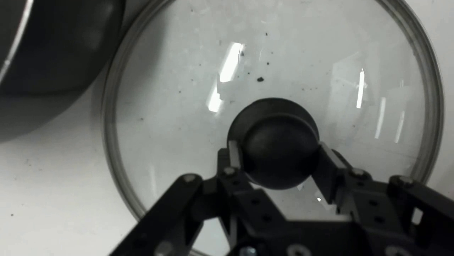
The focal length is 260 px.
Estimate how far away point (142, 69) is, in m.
0.20
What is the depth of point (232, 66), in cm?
19.7
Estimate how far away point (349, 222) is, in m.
0.10
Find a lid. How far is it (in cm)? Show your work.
Pixel: (333, 55)
Endpoints: (103, 114), (438, 72)
Size in pixels = √((438 − 103)² + (114 − 72)²) = 338 px
Actual size ≈ 25.2 cm
Distance from the camera = focal length × actual size ÷ size in pixels = 260 × 25.2 ÷ 338 = 19.4 cm
